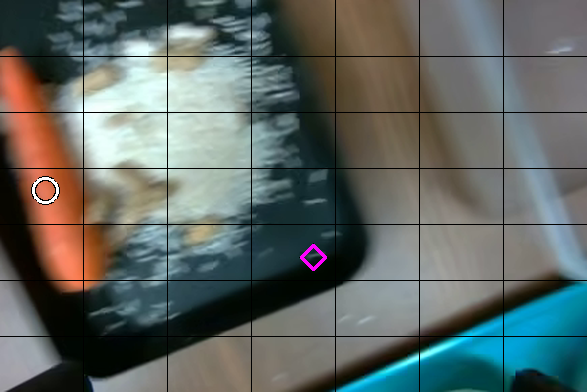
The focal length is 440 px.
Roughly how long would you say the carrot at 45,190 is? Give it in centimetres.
Approx. 13.7cm.

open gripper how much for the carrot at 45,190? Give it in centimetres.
Approx. 3.0cm.

